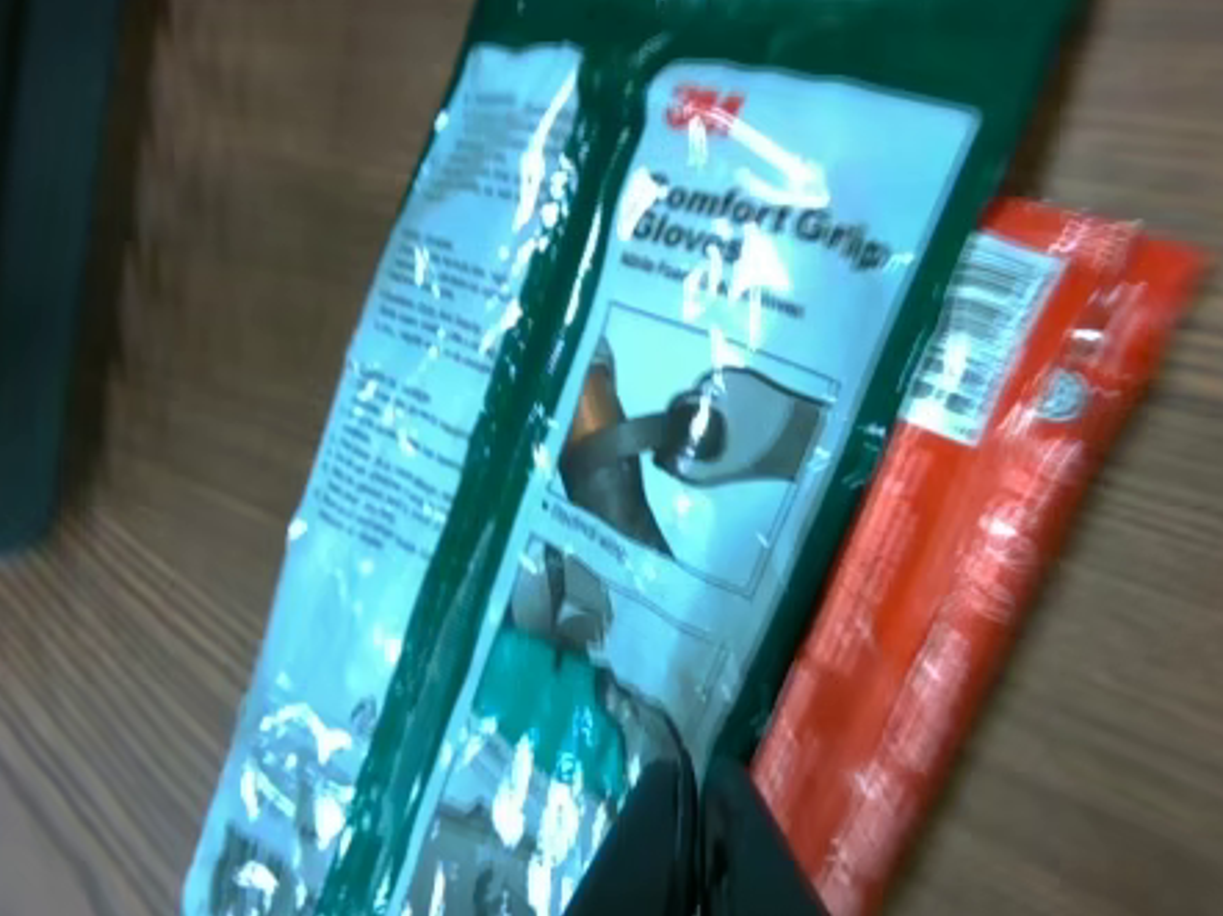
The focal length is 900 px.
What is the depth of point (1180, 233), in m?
0.136
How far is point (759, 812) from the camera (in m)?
0.078
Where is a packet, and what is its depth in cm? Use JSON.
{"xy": [1072, 289], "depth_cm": 13.8}
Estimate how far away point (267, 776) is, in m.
0.213
